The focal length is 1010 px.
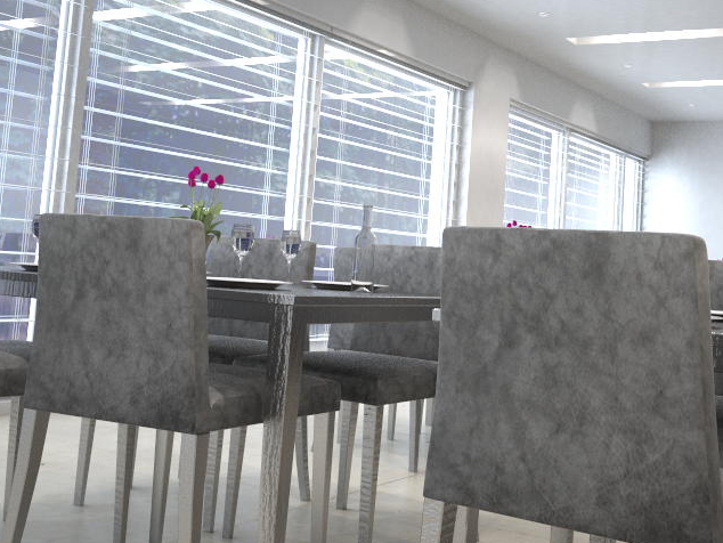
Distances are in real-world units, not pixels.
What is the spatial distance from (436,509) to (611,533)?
268mm

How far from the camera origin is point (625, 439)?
1.25 meters

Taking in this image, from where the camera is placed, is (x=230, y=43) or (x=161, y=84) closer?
(x=161, y=84)

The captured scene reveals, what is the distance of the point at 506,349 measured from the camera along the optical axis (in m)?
1.35

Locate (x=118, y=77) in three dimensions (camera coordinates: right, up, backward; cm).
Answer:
(-113, 90, -471)

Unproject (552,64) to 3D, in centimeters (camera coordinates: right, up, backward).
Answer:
(163, 176, -839)

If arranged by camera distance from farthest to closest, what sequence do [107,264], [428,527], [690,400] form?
[107,264]
[428,527]
[690,400]

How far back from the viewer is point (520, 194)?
863 cm

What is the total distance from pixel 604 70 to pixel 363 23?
3.05 meters

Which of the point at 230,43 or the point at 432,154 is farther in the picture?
the point at 432,154

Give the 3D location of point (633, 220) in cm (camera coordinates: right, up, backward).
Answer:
(304, 56, -1109)

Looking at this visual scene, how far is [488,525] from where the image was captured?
2873 millimetres

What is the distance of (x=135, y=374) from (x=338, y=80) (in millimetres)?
4641

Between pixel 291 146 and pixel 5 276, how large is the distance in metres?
3.75

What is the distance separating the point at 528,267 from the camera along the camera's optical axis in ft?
4.32

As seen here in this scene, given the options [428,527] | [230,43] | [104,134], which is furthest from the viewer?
[230,43]

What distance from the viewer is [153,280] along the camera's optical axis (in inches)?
74.1

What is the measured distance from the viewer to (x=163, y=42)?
5092 mm

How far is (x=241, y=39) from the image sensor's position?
556cm

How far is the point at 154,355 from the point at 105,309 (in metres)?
0.14

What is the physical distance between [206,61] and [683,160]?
23.0 ft

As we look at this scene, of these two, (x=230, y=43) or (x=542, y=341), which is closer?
(x=542, y=341)

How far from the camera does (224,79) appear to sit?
18.0 ft
